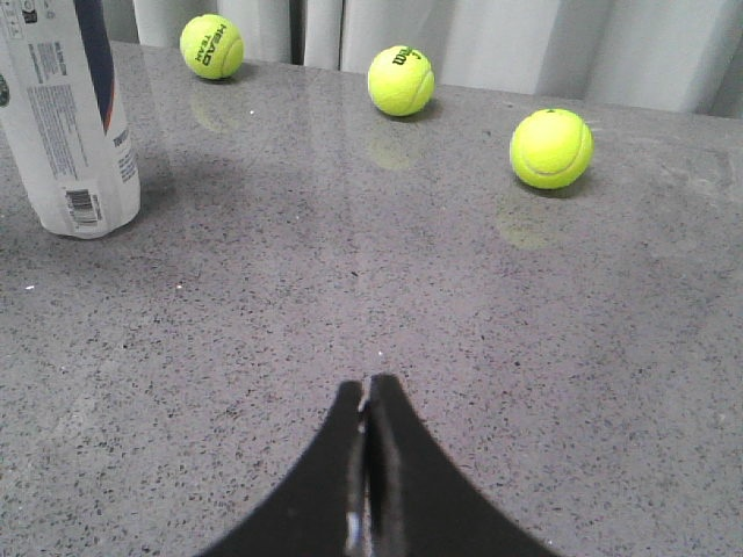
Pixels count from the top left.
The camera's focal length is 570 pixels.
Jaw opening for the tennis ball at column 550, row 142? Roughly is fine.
About 0.07 m.
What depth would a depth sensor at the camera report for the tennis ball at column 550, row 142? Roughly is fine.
About 0.47 m.
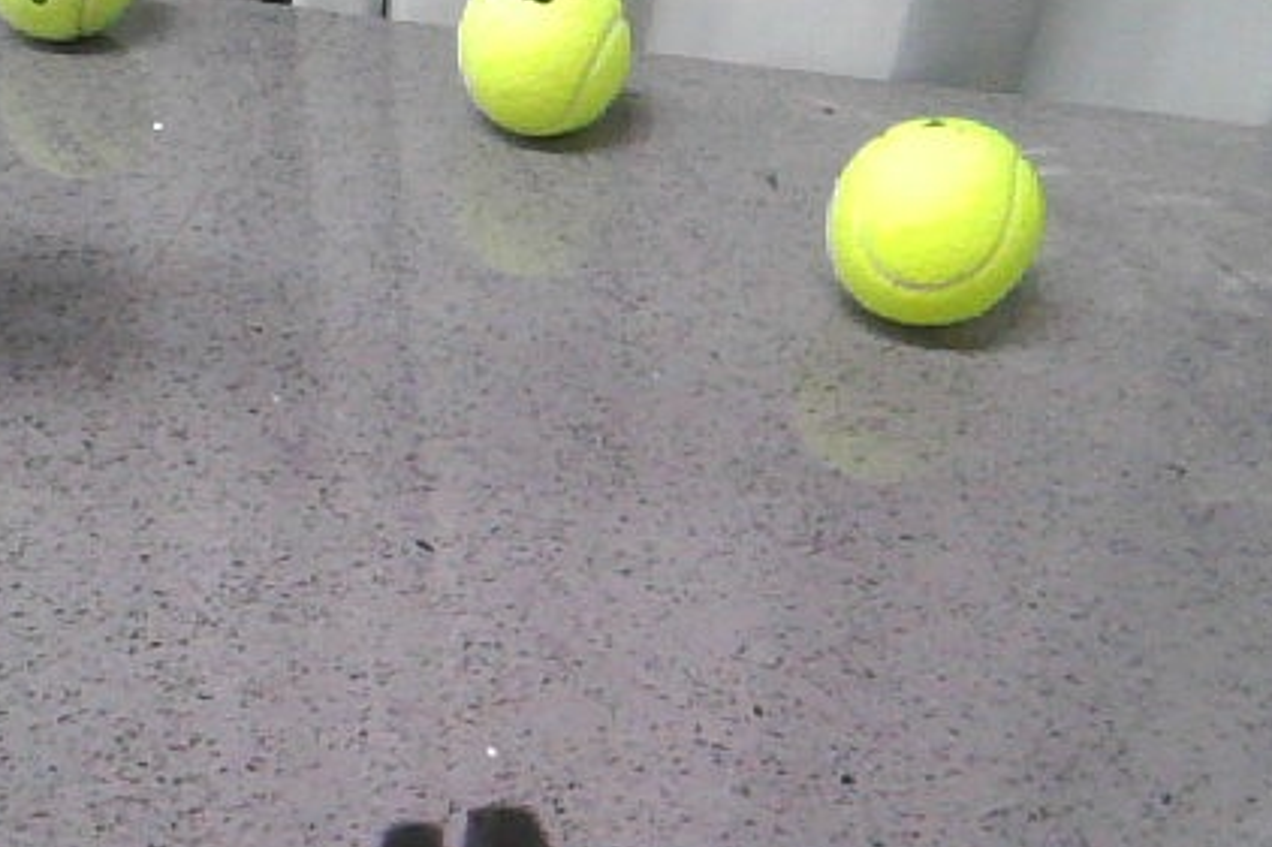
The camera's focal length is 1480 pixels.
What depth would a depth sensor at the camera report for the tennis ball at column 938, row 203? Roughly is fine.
About 0.47 m.
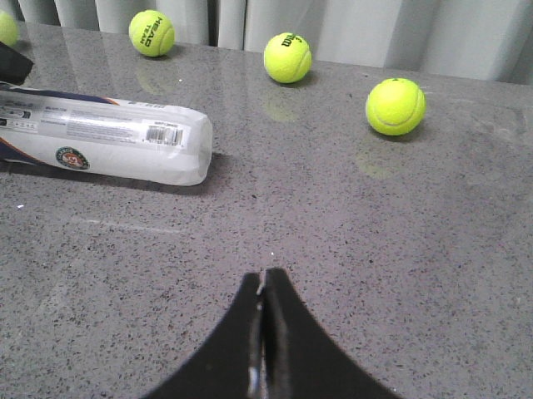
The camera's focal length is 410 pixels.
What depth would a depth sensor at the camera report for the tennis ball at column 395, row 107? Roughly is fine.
About 0.47 m.
